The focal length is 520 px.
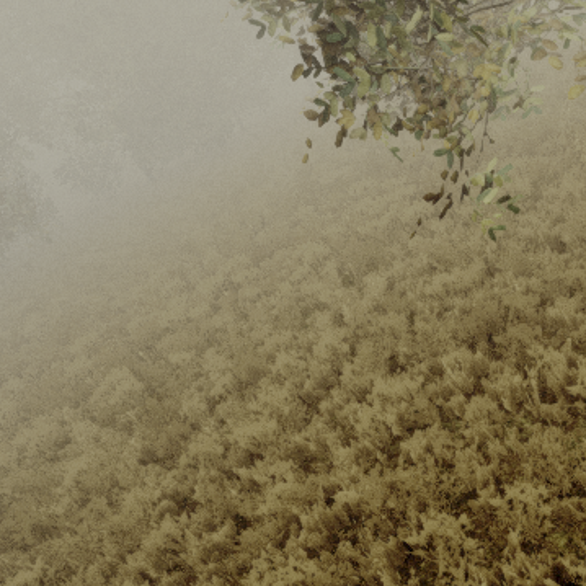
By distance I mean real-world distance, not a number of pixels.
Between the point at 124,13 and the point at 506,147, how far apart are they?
78.1ft

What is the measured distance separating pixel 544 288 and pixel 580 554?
3969 mm

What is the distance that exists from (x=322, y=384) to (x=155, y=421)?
8.73 feet

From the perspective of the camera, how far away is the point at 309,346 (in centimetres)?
819

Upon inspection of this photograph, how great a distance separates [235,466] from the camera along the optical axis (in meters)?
6.56

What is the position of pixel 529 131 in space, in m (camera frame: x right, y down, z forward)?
(4.94, -3.35, 10.49)

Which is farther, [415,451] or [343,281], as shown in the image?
[343,281]

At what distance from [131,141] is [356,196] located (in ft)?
84.0

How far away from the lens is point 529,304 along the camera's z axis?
19.7 ft

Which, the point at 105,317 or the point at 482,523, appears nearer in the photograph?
the point at 482,523

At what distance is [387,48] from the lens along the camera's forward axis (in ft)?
17.1

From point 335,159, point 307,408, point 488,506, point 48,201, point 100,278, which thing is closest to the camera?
point 488,506

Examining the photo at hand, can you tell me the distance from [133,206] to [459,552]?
3039 centimetres

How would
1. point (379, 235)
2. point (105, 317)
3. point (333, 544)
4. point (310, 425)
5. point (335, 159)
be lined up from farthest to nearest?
point (335, 159), point (105, 317), point (379, 235), point (310, 425), point (333, 544)

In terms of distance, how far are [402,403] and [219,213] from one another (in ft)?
49.0

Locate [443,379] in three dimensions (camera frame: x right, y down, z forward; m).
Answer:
(1.85, 1.06, 6.12)

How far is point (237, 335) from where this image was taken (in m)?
9.04

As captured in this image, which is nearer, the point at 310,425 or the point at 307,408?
the point at 310,425

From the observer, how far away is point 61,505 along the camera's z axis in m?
7.49

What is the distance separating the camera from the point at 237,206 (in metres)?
18.5

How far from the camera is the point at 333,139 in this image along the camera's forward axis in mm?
21036

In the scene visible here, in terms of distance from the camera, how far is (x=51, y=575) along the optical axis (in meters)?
6.45

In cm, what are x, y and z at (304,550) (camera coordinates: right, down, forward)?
(12, 253, 497)
